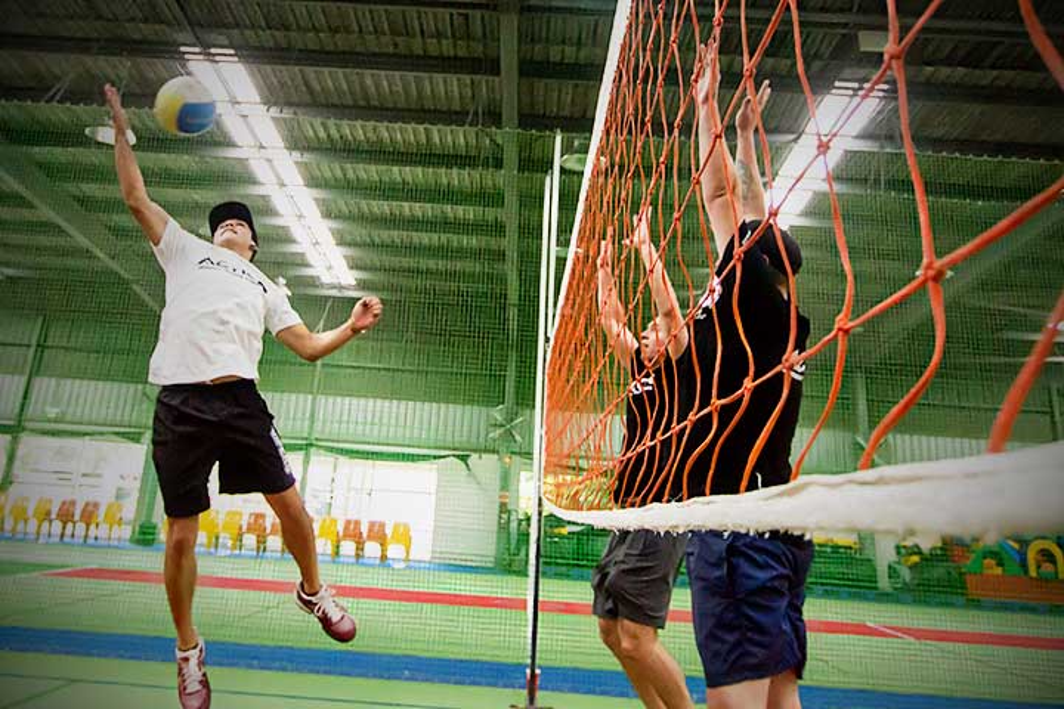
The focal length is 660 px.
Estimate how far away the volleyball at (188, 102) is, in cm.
312.3
